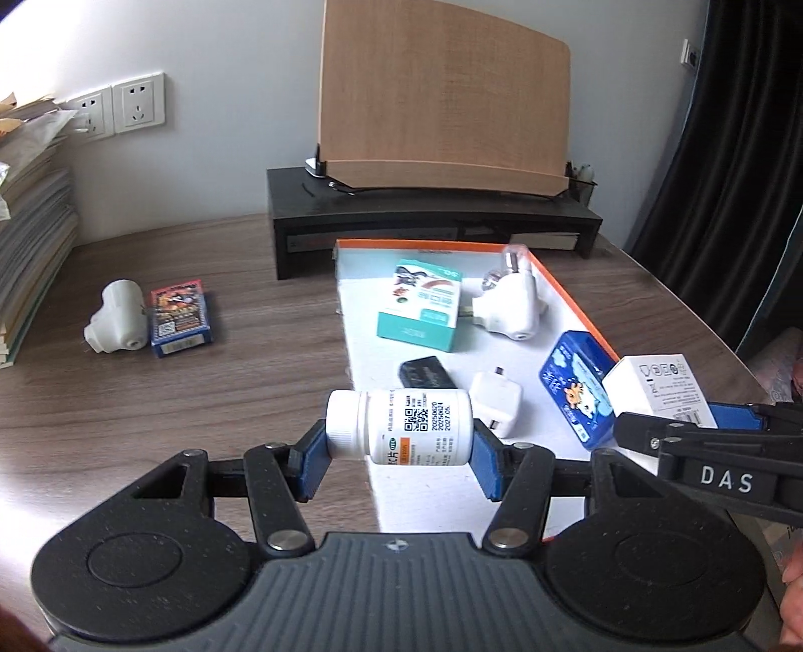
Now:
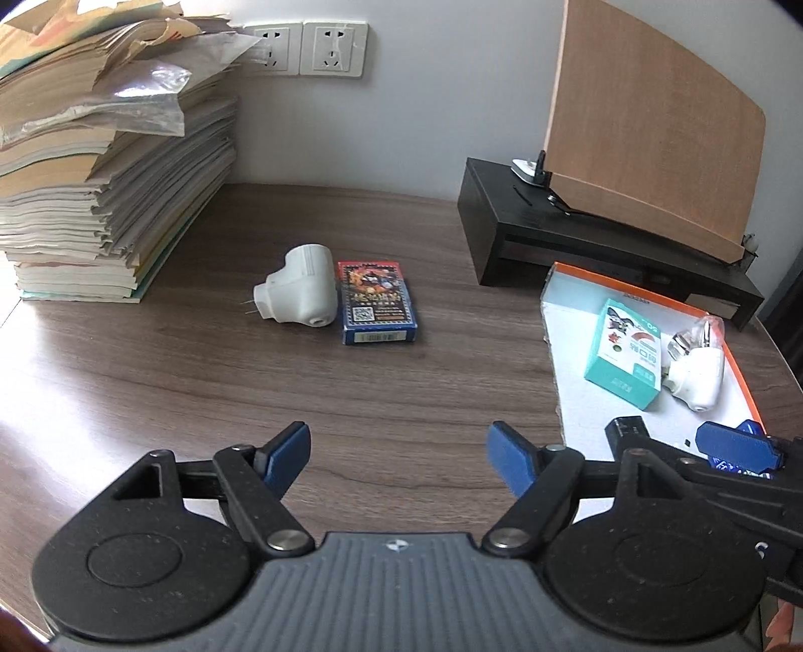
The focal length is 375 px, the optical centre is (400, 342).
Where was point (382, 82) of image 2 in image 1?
[183, 122]
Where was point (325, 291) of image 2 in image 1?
[132, 317]
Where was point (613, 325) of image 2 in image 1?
[400, 281]
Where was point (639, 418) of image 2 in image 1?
[432, 358]
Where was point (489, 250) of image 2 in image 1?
[275, 246]
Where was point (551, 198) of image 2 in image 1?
[332, 184]
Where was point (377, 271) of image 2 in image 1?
[181, 291]
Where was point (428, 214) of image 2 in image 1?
[241, 230]
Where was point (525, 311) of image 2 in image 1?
[321, 292]
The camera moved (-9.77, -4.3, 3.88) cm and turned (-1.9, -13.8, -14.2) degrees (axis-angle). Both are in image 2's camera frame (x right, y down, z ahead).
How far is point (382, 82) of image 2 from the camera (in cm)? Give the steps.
Match in image 1: (183, 122)
Lens distortion: too large to triangulate
Depth by eye ≈ 40.6 cm
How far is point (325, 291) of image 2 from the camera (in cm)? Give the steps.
Match in image 1: (132, 317)
Lens distortion: too large to triangulate
Depth by eye ≈ 28.1 cm
